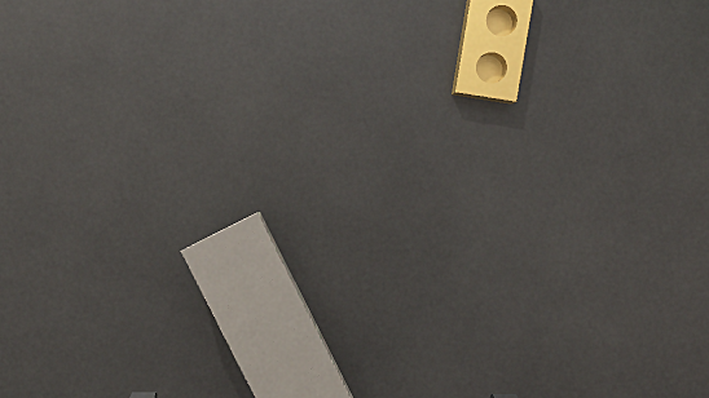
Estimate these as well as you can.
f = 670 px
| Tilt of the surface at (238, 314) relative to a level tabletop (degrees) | 0° |
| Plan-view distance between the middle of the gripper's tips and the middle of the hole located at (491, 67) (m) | 0.166 m |
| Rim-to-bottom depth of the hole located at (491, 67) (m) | 0.008 m |
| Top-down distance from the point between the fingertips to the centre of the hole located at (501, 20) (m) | 0.191 m |
